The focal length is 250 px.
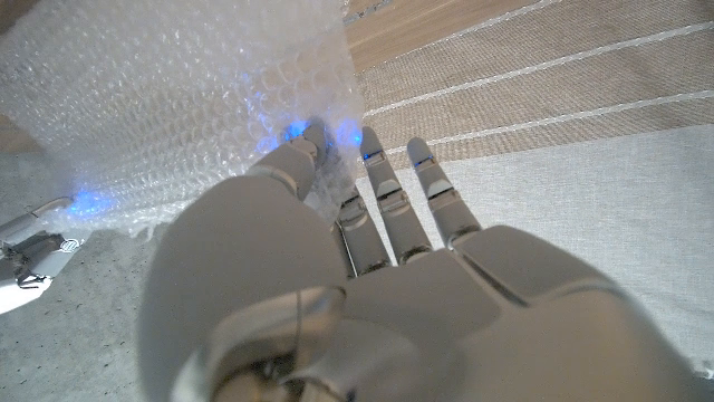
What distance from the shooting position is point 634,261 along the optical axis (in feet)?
1.897

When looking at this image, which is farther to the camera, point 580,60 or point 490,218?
point 490,218

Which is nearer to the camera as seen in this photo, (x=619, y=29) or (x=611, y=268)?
(x=619, y=29)

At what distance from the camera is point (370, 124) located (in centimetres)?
70.8

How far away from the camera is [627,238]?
0.570 metres

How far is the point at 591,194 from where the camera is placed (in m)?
0.572

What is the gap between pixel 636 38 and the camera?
476 mm

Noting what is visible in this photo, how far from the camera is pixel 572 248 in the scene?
24.23 inches

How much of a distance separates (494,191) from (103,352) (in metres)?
1.155

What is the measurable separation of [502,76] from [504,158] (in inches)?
6.79

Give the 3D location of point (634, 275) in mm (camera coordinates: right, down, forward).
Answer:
(666, 146, 585)

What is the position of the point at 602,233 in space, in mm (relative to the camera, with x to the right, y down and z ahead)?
(592, 56, 585)

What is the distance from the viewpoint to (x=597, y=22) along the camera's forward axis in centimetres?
48.8

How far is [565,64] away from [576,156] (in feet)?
0.610

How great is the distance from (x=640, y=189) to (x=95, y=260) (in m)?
1.402

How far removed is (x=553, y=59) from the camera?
0.527m

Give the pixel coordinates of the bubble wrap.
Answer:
[156, 101]
